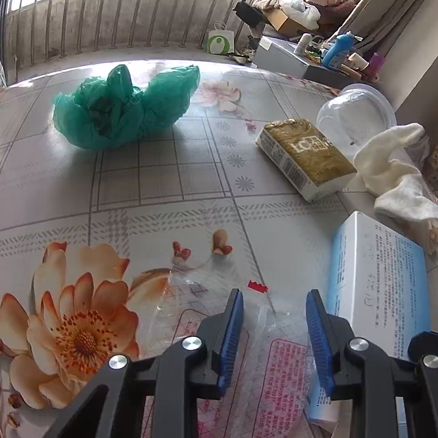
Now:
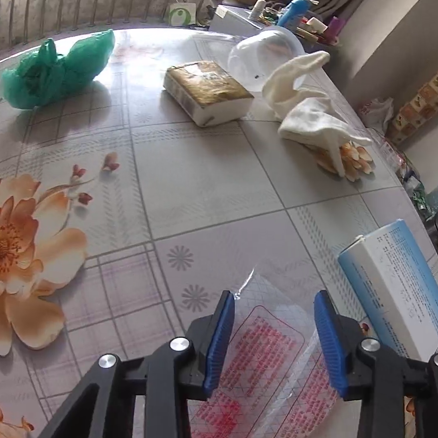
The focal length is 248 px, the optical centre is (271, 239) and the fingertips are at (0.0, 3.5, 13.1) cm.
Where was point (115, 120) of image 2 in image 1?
[212, 184]
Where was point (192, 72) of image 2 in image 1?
[294, 135]
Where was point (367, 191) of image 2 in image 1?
out of view
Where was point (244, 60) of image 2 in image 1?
[338, 122]
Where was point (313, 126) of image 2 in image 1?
[417, 213]
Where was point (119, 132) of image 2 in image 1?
[222, 201]
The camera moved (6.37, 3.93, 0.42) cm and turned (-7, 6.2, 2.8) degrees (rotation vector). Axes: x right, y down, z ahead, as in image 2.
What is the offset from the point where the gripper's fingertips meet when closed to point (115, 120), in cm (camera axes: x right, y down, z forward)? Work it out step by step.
Same point in image 1: (212, 184)
Lens distortion: too large to triangulate
Estimated depth: about 15.1 cm
Right of the camera: about -12.4 cm
Down from the camera: about -9.5 cm
From the fingertips = (right, down, depth) - fingertips = (-12.4, -9.5, 15.1) - (0.0, 3.5, 13.1) = (-12.4, -13.0, 2.0) cm
Between the fingers? no
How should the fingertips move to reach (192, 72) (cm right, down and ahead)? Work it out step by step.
Same point in image 1: (294, 135)
Lens distortion: too large to triangulate
Estimated depth: about 17.2 cm
Right of the camera: about -6.9 cm
Down from the camera: about -14.6 cm
From the fingertips = (right, down, depth) - fingertips = (-6.9, -14.6, 17.2) - (0.0, 3.5, 13.1) = (-6.9, -18.1, 4.1) cm
Between the fingers? no
